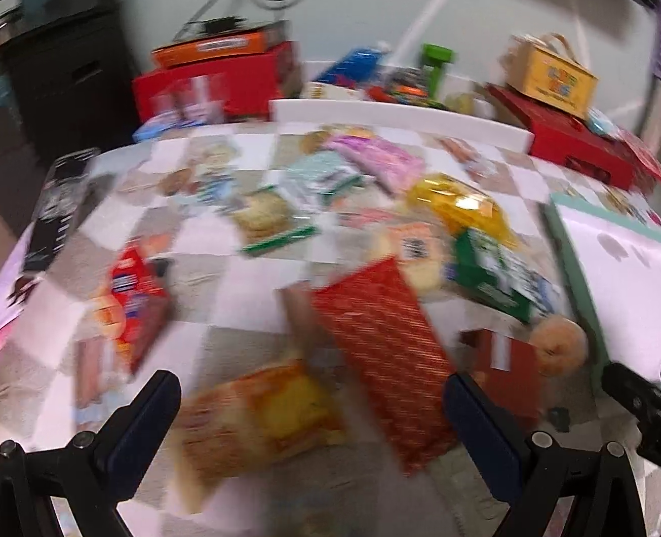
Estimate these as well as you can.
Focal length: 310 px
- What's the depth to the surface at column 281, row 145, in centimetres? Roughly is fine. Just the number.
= 35
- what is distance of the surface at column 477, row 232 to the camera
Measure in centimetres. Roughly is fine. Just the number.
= 21
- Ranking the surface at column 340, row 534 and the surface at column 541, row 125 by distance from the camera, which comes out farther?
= surface at column 541, row 125
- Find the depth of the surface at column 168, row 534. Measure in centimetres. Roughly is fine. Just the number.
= 11
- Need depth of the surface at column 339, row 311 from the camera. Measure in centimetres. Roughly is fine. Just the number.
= 17
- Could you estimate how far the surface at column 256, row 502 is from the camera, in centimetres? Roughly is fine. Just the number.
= 13
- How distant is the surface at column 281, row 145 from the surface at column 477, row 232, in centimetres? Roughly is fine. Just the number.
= 25
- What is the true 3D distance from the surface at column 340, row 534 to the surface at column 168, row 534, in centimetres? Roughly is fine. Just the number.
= 10
